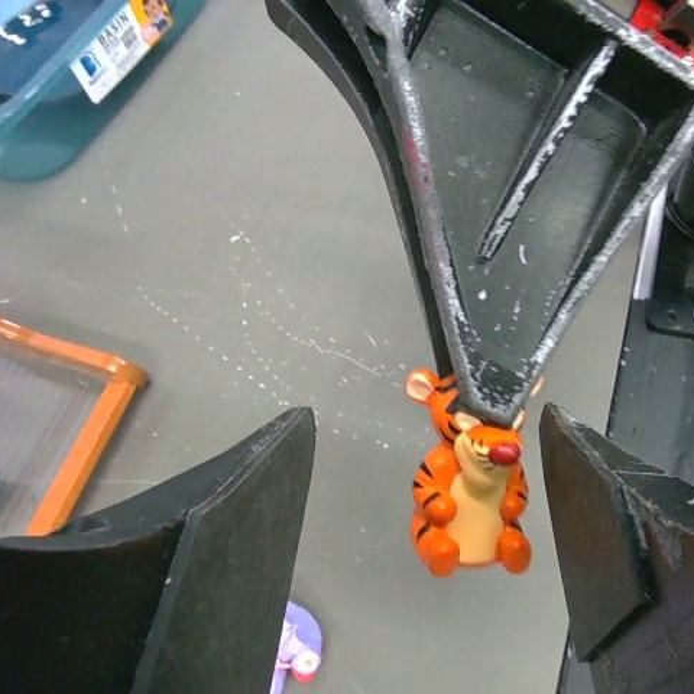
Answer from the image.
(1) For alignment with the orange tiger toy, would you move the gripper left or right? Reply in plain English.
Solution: Right, judging by the image.
